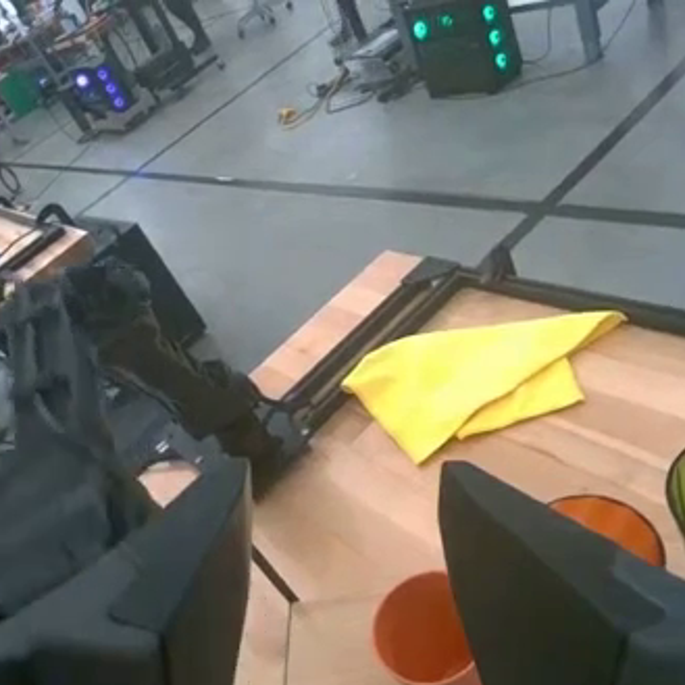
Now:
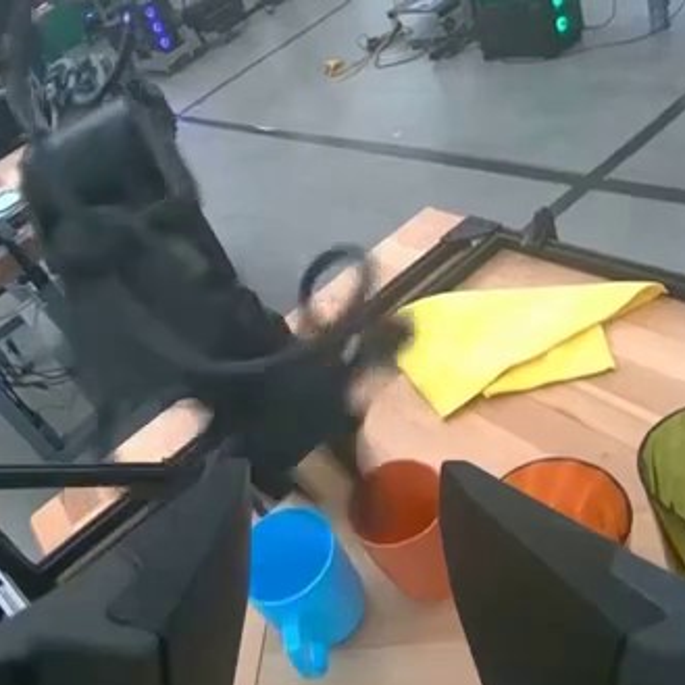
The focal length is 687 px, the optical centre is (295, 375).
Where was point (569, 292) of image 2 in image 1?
[532, 326]
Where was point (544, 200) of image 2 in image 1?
[499, 234]
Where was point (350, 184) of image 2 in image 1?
[311, 227]
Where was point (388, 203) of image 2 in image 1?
[350, 243]
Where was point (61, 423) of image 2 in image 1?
hidden
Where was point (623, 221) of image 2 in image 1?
[580, 245]
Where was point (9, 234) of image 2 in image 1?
out of view
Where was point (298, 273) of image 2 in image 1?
[267, 323]
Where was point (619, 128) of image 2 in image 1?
[566, 155]
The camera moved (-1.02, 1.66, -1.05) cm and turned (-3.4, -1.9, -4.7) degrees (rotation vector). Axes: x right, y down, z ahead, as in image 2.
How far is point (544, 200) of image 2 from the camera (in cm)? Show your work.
In image 1: (499, 234)
Lens distortion: small
With the camera's turn undone = (499, 234) rotated by (3.4, 1.9, 4.7) degrees = (540, 208)
Shift in y = 208 - 200 = 8 px, too small to triangulate
Depth by eye ≈ 260.4 cm
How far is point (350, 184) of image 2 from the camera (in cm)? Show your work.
In image 1: (311, 227)
Lens distortion: small
With the camera's turn undone = (311, 227) rotated by (3.4, 1.9, 4.7) degrees = (348, 186)
Shift in x = 348 - 350 = -2 px, too small to triangulate
Depth by eye ≈ 337.5 cm
